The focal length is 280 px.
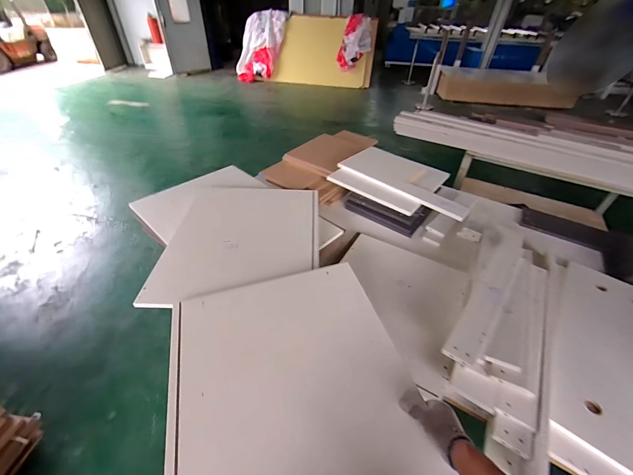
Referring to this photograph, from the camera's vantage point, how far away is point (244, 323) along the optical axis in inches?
31.81

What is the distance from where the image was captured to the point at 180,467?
0.54 metres

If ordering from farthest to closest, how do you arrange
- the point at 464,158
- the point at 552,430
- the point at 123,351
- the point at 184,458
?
the point at 464,158
the point at 123,351
the point at 552,430
the point at 184,458

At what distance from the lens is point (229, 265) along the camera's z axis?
0.99 m

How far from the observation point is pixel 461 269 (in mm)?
1371

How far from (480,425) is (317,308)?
57.4cm

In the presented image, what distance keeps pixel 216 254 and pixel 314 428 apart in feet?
2.12

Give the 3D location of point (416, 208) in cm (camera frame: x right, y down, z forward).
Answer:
(45.0, -13.1, 126.7)

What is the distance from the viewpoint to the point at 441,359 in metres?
0.88

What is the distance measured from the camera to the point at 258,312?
84.8 centimetres

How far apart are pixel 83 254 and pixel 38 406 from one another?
1122 mm

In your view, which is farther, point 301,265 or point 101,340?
point 101,340

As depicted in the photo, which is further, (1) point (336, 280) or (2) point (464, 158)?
(2) point (464, 158)

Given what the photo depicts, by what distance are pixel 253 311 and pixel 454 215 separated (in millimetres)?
941

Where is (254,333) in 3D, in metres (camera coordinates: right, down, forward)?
(-0.175, 0.272, 0.797)

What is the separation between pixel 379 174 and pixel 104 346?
70.99 inches

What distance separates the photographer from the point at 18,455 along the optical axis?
44.21 inches

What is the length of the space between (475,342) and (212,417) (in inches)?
27.78

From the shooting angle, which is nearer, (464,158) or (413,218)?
(413,218)

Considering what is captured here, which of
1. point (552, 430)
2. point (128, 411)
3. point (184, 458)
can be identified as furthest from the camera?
point (128, 411)

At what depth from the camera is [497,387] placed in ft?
2.49

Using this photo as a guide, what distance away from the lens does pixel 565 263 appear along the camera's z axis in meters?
1.46

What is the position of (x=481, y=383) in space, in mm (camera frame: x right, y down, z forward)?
(455, 401, 774)
